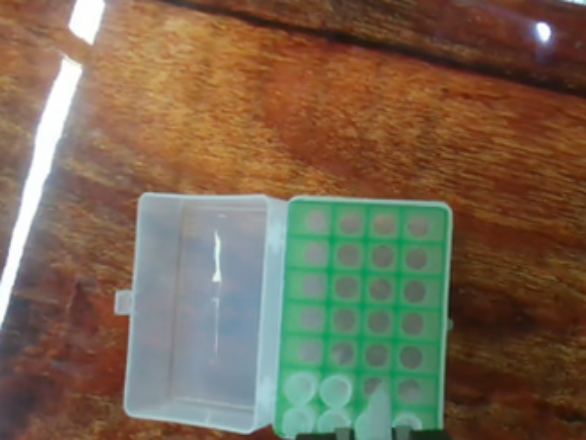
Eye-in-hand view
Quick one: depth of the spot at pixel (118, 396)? approximately 0.567 m
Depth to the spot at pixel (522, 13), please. approximately 0.536 m
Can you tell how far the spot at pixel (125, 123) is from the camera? approximately 0.575 m
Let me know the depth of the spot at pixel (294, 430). approximately 0.403 m
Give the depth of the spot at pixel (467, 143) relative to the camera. approximately 0.537 m
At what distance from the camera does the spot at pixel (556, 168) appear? approximately 0.527 m
